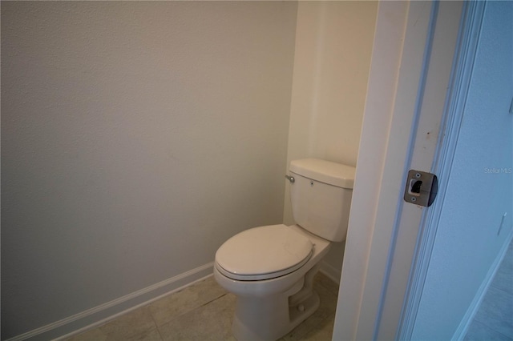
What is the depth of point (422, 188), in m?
0.336
